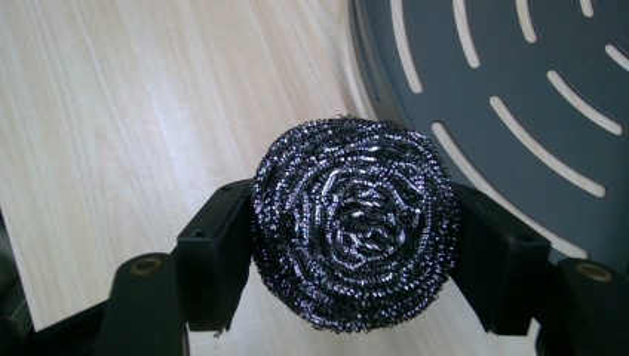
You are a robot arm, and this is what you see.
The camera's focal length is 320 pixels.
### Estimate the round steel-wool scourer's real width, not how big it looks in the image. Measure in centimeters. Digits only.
5.3

